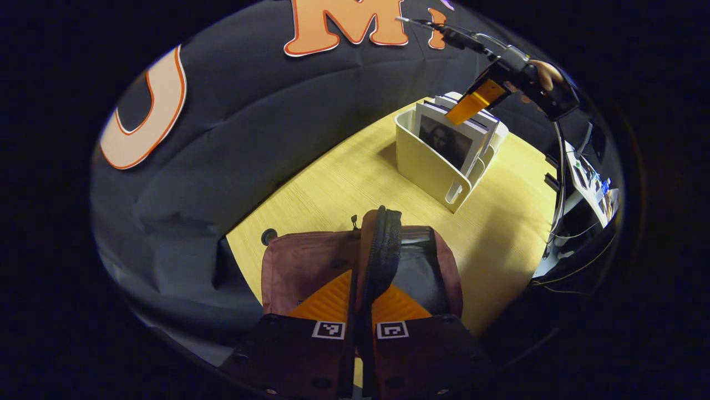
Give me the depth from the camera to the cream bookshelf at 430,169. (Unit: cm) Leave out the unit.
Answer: 38.3
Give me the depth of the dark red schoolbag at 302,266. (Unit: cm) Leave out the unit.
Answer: 32.1
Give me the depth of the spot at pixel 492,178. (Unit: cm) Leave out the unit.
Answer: 45.2
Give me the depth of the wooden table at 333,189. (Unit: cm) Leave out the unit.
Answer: 51.6
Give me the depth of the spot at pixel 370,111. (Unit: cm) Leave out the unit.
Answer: 50.1
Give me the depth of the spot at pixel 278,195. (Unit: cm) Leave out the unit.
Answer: 53.6
